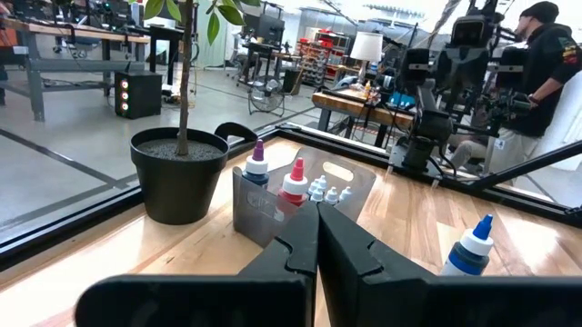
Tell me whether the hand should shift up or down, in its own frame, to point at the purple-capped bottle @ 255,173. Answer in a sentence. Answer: In the tool frame, the vertical direction toward the purple-capped bottle @ 255,173 is down.
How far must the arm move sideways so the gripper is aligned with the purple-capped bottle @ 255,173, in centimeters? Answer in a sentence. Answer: In the left-right direction, the purple-capped bottle @ 255,173 is displaced from the claw by 6 cm left.
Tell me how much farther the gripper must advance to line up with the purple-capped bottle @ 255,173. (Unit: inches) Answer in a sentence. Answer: The purple-capped bottle @ 255,173 lies ahead of the gripper tips, along the gripper axis, by 9 in.
